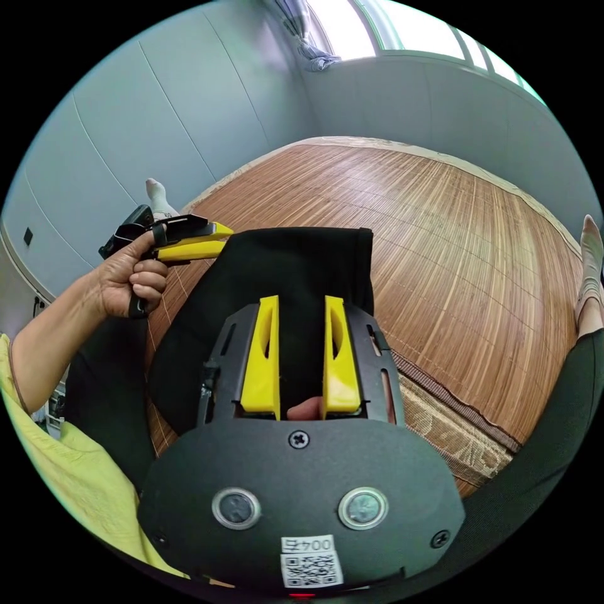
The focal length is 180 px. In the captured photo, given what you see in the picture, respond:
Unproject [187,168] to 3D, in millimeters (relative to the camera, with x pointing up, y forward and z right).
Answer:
(848, 735, -712)

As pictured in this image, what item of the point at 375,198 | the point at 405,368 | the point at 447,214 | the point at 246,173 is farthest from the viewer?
the point at 246,173

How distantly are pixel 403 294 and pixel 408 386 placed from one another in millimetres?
94

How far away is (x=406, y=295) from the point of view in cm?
16.8

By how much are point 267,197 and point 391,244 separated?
313 mm

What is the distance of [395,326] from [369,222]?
0.548 feet

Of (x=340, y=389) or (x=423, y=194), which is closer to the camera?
(x=340, y=389)

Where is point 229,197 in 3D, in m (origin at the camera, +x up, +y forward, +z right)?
(0.327, 0.440, -0.223)

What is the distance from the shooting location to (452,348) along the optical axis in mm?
129

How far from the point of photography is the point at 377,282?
18.5cm

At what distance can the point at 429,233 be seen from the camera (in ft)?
0.651

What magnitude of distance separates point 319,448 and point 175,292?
35.6cm

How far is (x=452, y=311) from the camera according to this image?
0.144 metres

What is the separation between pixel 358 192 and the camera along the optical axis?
287mm

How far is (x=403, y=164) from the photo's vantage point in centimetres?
32.1

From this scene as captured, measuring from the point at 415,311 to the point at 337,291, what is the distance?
0.277ft

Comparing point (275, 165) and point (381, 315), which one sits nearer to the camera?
point (381, 315)

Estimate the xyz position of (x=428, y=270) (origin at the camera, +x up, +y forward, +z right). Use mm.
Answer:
(42, 174, 148)

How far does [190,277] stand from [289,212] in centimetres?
22.4

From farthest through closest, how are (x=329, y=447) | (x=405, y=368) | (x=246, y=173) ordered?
(x=246, y=173) → (x=405, y=368) → (x=329, y=447)

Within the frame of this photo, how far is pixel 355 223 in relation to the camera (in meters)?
0.243

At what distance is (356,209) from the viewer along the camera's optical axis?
10.28 inches

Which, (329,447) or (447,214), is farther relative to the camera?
(447,214)
